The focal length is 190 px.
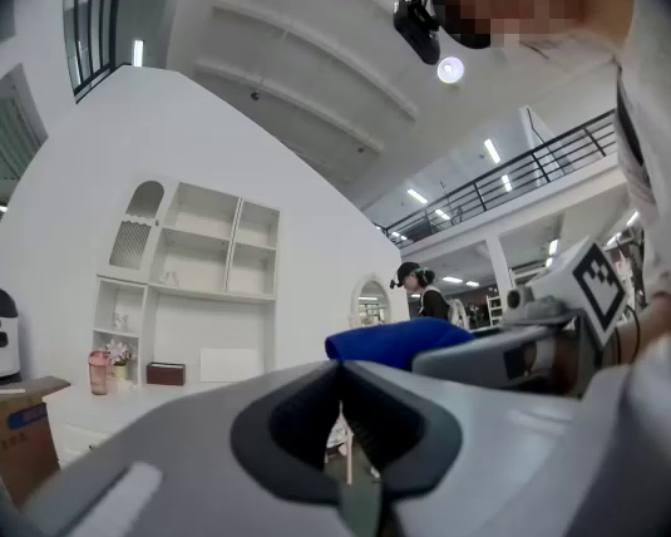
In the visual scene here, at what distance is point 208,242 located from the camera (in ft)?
3.366

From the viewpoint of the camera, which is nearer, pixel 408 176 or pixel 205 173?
pixel 205 173

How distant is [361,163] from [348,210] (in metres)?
4.536

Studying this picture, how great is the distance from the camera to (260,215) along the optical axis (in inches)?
51.27

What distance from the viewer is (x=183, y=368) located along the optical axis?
80.0 cm

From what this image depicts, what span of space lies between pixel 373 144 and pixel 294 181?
4560 millimetres

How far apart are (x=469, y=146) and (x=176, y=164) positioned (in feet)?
21.074

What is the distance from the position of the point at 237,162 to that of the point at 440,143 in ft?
17.838

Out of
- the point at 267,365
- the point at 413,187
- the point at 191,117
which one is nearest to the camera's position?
the point at 267,365

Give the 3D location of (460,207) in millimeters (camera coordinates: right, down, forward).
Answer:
(2943, -1430, 3830)

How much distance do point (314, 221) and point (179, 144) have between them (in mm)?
1373

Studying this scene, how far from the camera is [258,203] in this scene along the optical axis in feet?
3.937

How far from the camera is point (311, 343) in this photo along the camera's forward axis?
139.1cm

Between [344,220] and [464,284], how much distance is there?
6036 mm

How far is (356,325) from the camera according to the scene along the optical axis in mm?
1646

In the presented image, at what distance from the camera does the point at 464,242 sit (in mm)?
3369

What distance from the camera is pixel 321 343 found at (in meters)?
1.441

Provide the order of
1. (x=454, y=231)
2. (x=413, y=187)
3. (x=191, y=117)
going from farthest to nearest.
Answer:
(x=413, y=187) → (x=454, y=231) → (x=191, y=117)

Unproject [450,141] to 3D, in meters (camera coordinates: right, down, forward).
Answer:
(3.212, -3.556, 4.163)

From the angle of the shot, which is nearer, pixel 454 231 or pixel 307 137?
pixel 454 231

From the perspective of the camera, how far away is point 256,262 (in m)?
1.319

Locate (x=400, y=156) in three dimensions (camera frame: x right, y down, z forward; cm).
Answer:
(196.3, -339.2, 501.5)

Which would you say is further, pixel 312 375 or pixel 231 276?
pixel 231 276
